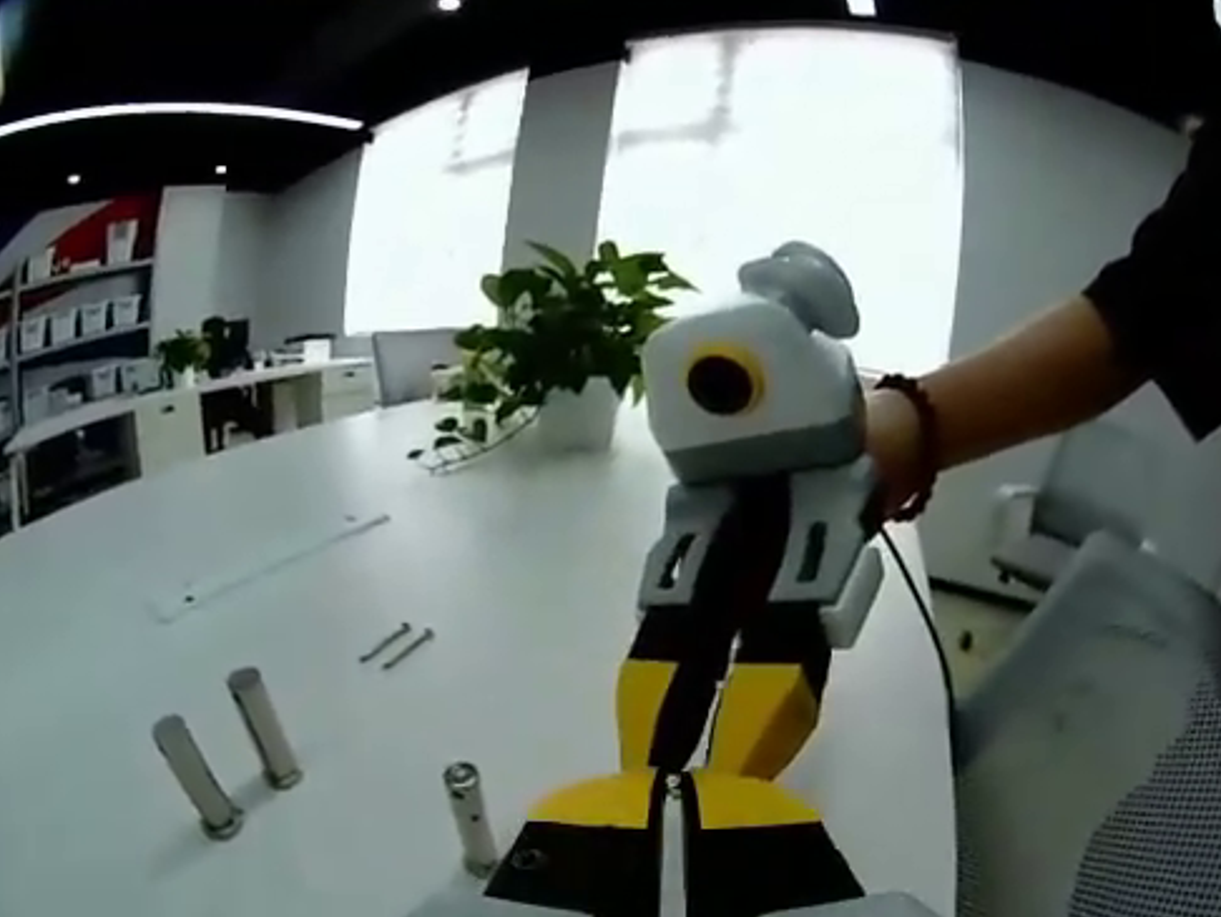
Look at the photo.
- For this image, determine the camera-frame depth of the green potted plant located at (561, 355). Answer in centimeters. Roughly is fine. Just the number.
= 79
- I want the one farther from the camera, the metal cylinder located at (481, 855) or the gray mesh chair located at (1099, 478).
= gray mesh chair
